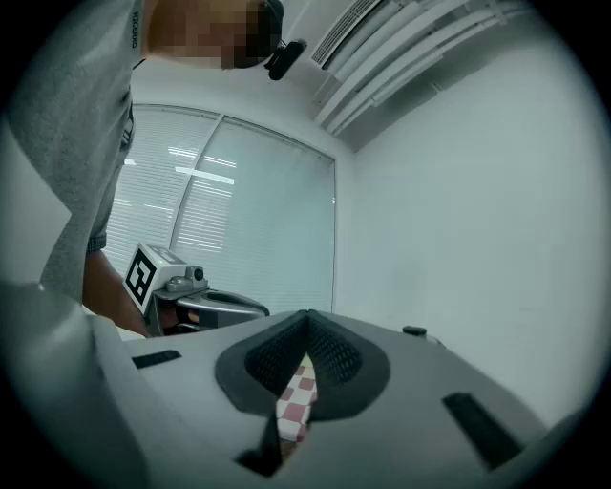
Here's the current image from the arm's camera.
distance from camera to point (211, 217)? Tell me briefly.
About 72.7 cm.
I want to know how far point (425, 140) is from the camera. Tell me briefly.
That's 75.8 cm.
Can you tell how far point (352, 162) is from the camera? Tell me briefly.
About 139.9 cm.
